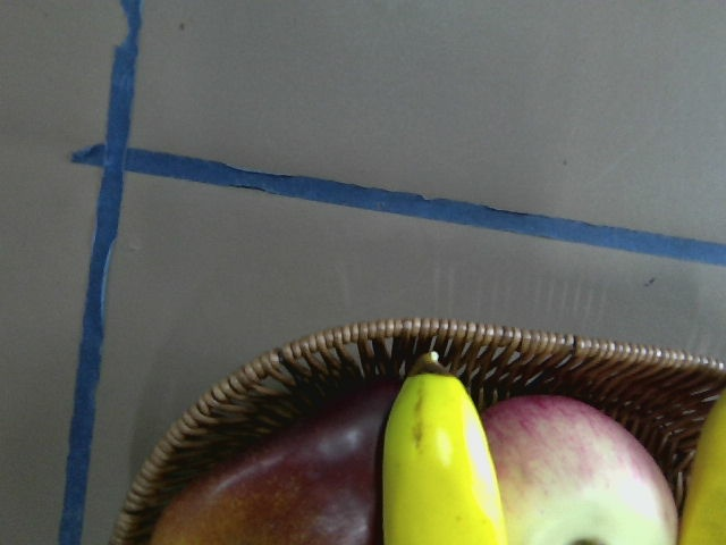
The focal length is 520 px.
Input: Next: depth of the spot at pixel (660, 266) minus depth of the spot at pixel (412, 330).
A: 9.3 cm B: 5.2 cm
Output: B
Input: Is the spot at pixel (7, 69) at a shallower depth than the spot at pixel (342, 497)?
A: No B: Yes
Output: A
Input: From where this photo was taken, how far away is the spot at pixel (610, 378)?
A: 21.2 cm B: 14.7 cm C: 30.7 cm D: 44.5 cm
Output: A
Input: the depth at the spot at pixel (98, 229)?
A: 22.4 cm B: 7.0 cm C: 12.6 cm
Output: A
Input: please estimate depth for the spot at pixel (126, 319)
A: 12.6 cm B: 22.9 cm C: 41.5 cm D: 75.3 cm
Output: B
